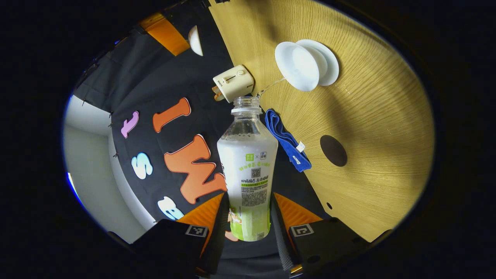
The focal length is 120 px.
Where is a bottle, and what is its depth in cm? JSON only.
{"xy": [247, 143], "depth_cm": 9.0}
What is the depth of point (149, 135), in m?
0.586
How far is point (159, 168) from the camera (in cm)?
56.0
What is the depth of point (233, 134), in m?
0.098
